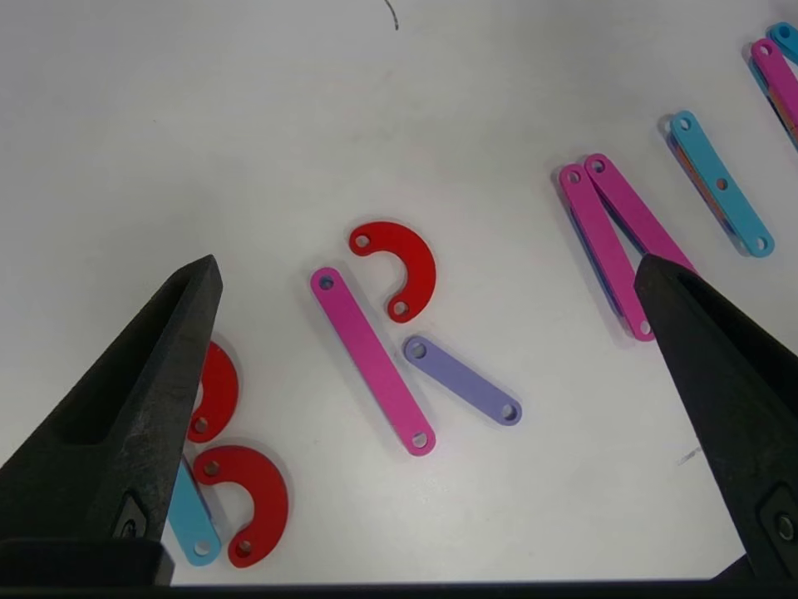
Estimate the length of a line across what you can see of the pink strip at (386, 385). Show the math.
Real size ≈ 13.2 cm
Edge pixels: (318, 270), (427, 453)
Size in pixels = √((427 − 318)² + (453 − 270)²) = 213 px
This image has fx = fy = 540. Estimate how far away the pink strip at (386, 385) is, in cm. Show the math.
Depth = focal length × real size / size in pixels = 540 × 13.2 / 213 = 33.5 cm
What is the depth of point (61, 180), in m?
0.339
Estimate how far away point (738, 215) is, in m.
0.377
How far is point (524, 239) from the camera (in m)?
0.368
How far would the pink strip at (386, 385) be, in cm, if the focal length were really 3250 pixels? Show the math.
Depth = focal length × real size / size in pixels = 3250 × 13.2 / 213 = 201.4 cm
